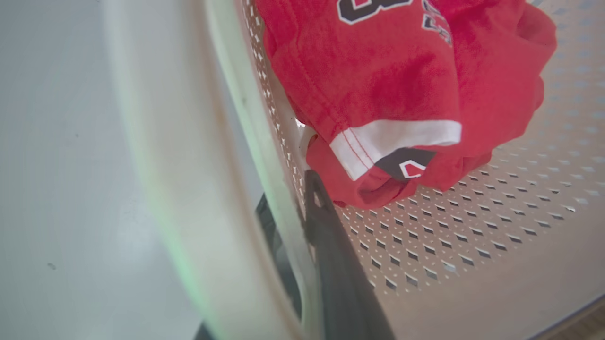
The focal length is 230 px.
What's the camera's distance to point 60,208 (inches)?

12.7in.

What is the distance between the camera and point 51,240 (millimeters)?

330mm.

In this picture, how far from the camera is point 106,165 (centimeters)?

31.7cm.

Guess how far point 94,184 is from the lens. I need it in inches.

12.7in.

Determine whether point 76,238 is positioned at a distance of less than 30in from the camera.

Yes.

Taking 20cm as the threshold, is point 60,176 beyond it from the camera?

Yes.

